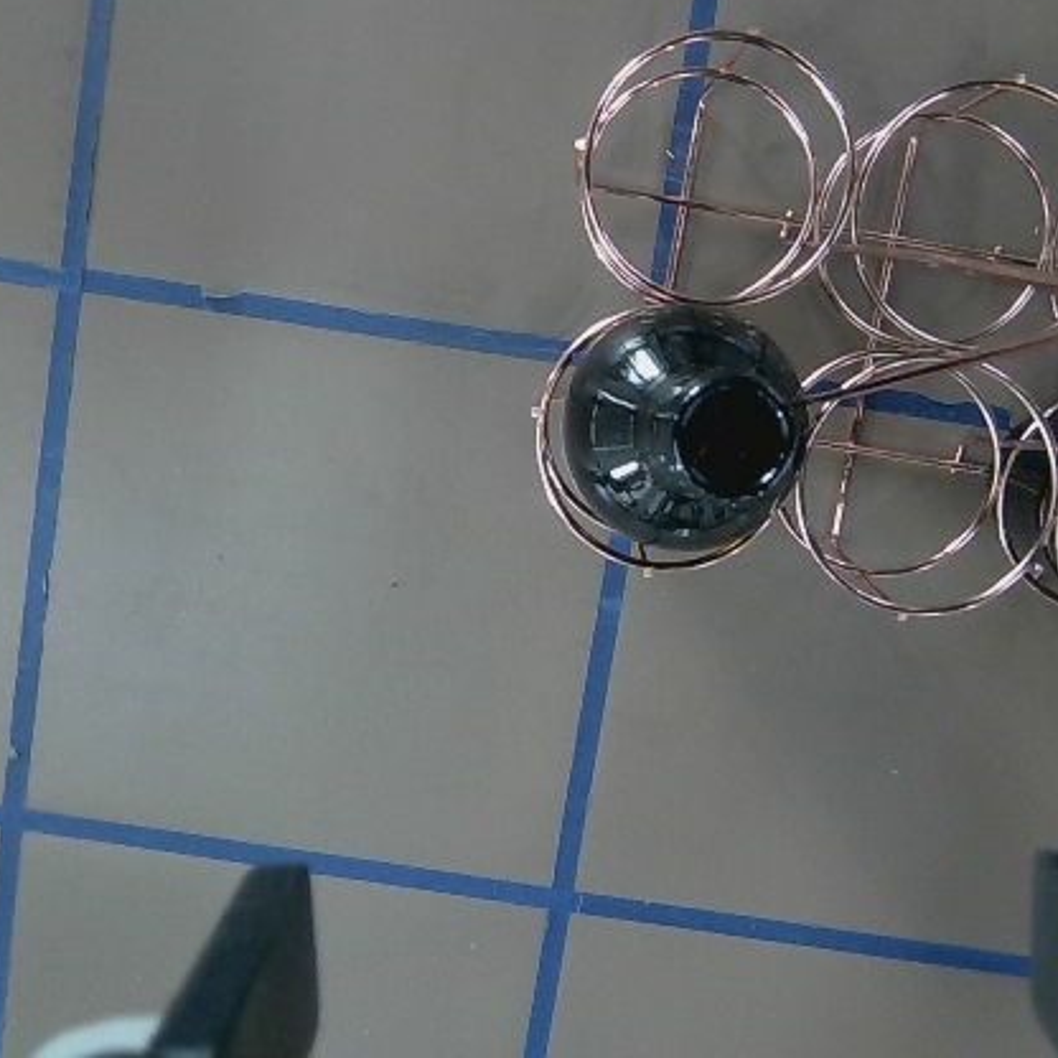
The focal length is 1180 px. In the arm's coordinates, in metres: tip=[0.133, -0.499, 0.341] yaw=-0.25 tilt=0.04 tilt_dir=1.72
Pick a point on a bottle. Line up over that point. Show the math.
Bottle: at (687, 423)
Going straight down, the gripper lands at: (621, 538)
Error right in the picture ≈ 0.010 m
Error up in the picture ≈ 0.059 m
Picture right, in the arm's axes = (cos(yaw), sin(yaw)) = (cos(-0.25), sin(-0.25)) = (0.969, -0.247)
Picture up, in the arm's axes = (-sin(yaw), cos(yaw)) = (0.247, 0.969)
Move = error right × picture right + error up × picture up = 0.010 × (0.969, -0.247) + 0.059 × (0.247, 0.969) = (0.024, 0.055) m
Goal = tip + move = (0.133, -0.499) + (0.024, 0.055) = (0.157, -0.444) m
Length of the move = √(0.024² + 0.055²) = 0.060 m
Already lined up (within 0.02 m)? 0.060 ≥ 0.02, so no
